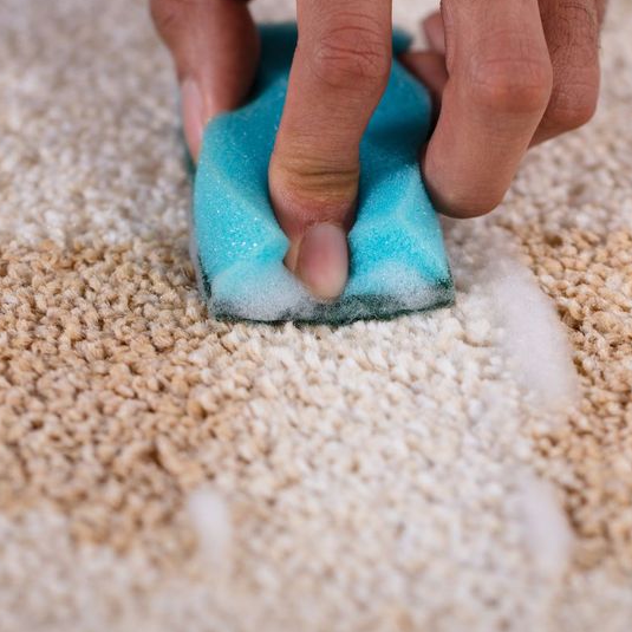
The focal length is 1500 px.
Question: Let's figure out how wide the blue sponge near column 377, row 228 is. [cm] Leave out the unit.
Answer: 6.3

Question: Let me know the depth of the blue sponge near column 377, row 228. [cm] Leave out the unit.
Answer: 35.2

